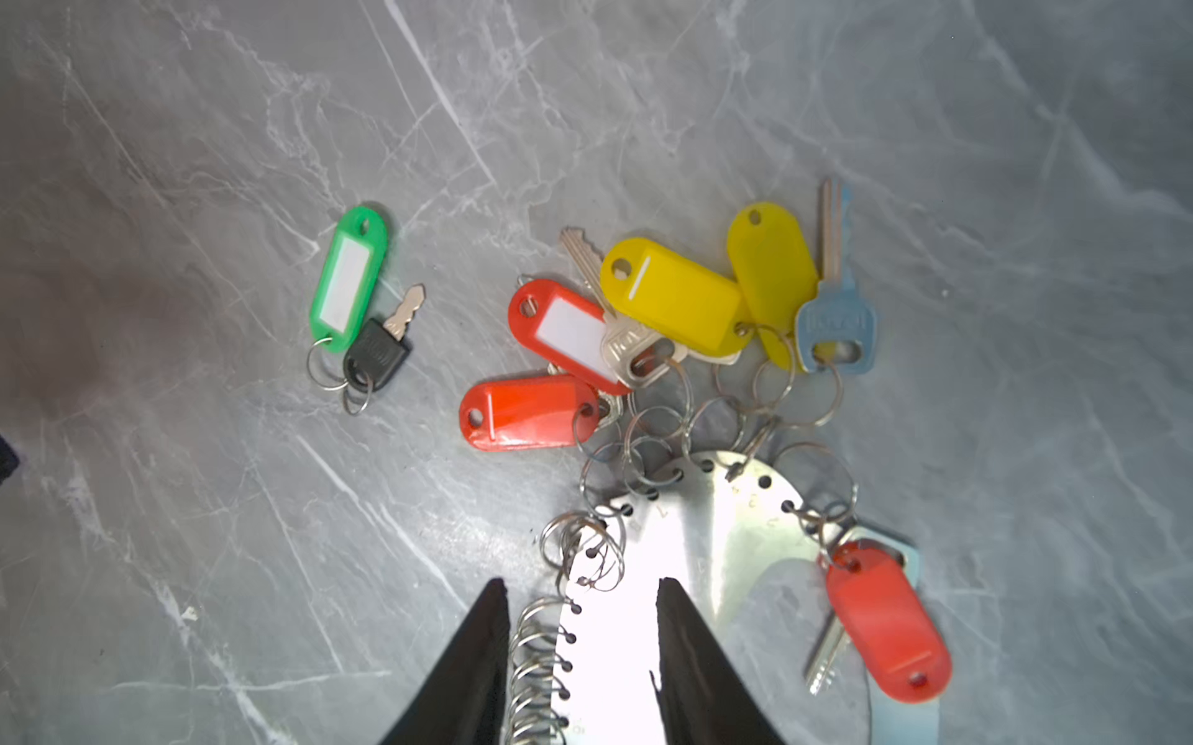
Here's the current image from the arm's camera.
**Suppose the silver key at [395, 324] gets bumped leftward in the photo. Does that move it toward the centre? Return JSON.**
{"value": "no"}

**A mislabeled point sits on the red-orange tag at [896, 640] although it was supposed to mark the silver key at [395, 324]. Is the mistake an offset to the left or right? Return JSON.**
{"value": "right"}

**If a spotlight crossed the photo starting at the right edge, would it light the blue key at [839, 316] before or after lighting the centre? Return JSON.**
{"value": "before"}

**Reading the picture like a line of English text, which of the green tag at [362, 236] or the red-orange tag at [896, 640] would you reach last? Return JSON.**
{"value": "the red-orange tag"}

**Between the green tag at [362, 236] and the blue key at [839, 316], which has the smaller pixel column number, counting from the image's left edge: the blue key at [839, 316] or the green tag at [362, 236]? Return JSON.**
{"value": "the green tag"}

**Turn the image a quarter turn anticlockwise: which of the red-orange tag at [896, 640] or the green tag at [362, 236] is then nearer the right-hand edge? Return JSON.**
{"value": "the red-orange tag"}

